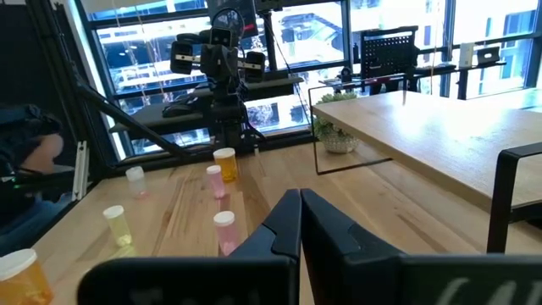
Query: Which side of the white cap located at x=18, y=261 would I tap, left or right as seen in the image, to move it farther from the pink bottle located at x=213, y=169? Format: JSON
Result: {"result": "right"}
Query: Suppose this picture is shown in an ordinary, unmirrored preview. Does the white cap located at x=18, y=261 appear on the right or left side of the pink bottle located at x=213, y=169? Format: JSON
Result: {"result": "left"}
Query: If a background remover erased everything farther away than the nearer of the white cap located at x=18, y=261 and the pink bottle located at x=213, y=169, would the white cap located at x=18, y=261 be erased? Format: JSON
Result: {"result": "no"}
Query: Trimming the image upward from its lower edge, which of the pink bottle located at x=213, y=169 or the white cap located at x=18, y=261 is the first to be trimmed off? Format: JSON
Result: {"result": "the white cap"}
